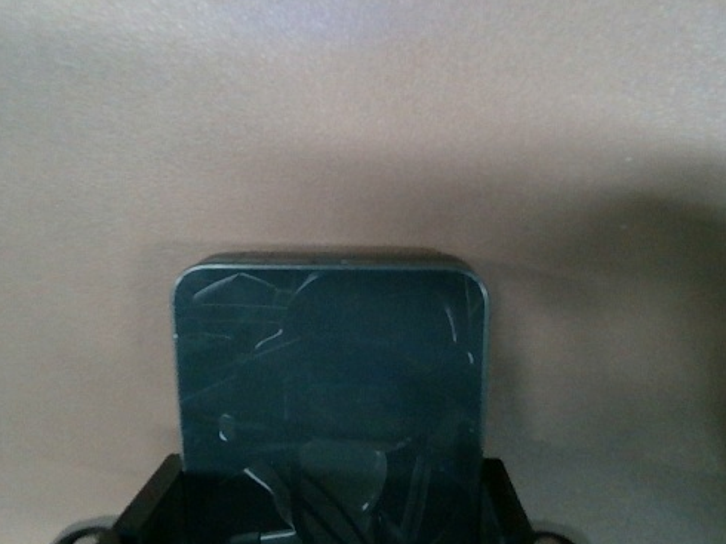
The range from the camera to the phone seen at x=329, y=417 is one hundred thirty-three millimetres.
As the crow flies, the phone seen at x=329, y=417 to the surface at x=365, y=512 is twenty-five millimetres.
Looking through the camera, the surface at x=365, y=512 is about one hundred thirty-six millimetres away.
